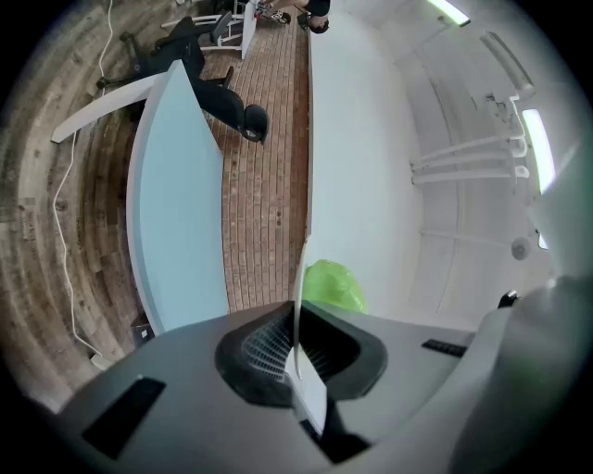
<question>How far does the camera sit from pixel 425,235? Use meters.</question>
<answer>1.417 meters</answer>
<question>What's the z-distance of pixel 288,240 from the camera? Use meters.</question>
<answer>1.100 meters</answer>
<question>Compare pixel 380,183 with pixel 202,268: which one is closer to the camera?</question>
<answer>Pixel 202,268</answer>
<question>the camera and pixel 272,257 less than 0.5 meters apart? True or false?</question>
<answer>False</answer>
